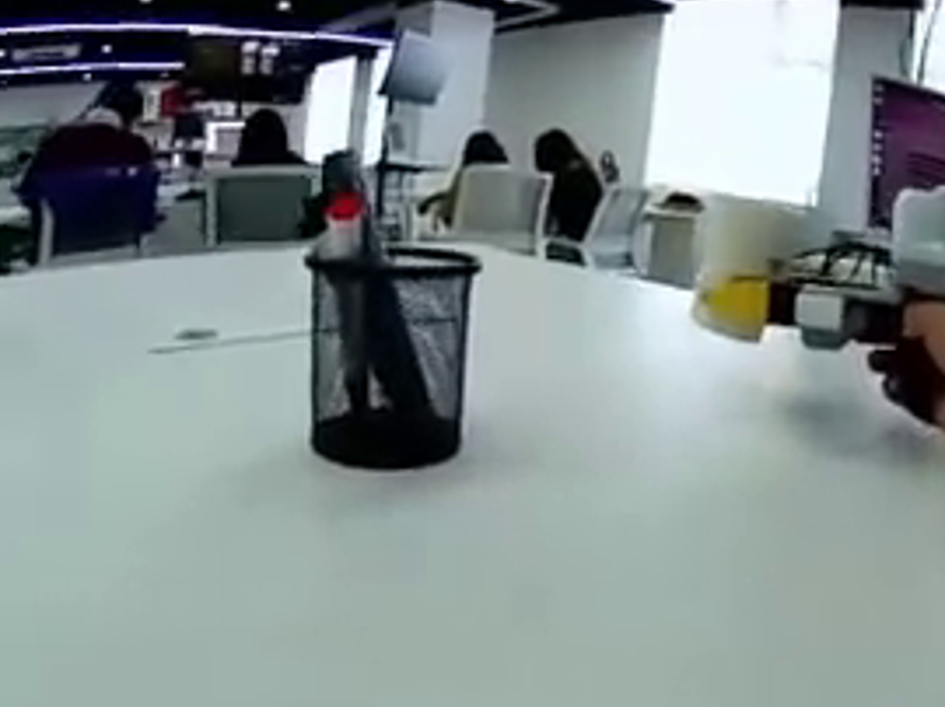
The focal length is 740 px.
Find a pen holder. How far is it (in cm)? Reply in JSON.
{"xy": [386, 309], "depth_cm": 32.9}
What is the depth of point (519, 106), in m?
6.402
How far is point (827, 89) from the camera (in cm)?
458.5
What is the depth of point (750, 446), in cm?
44.9
